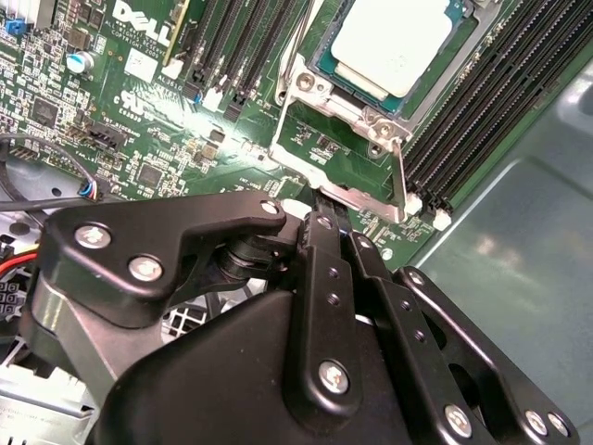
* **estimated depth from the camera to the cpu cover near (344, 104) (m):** 0.177
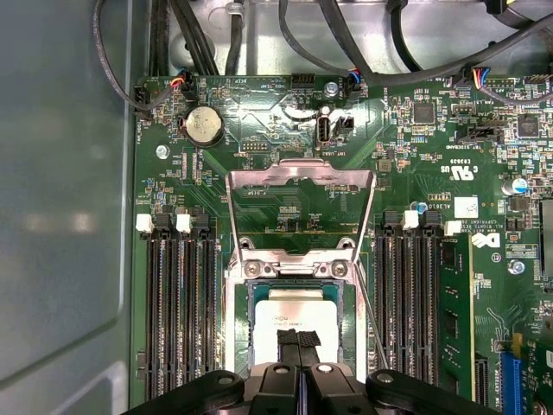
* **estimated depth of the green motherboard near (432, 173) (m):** 0.189
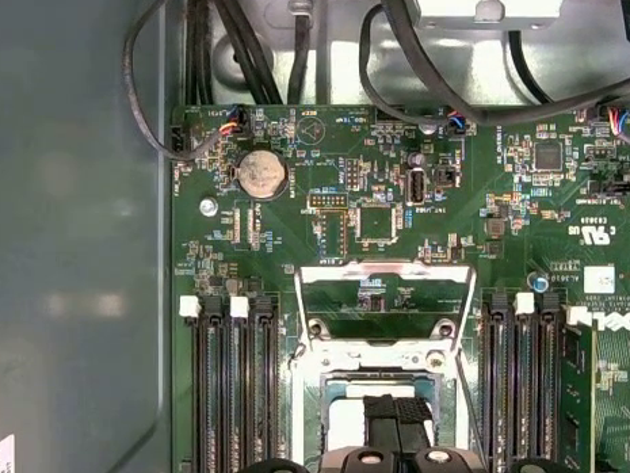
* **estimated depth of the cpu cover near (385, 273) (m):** 0.229
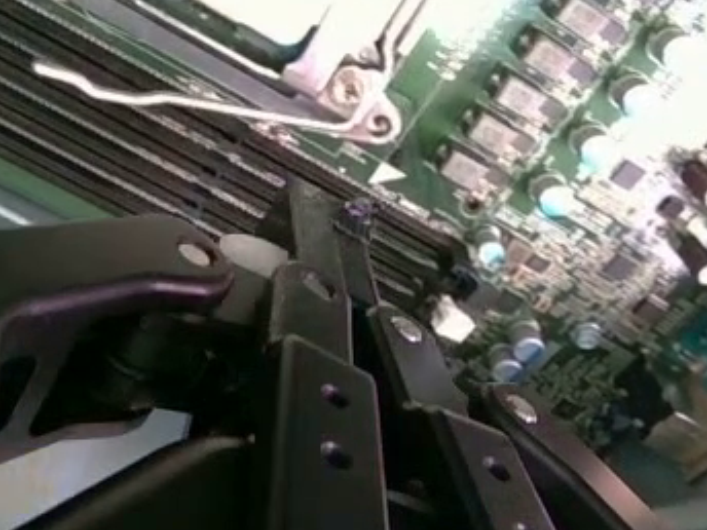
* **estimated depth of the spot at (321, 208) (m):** 0.151
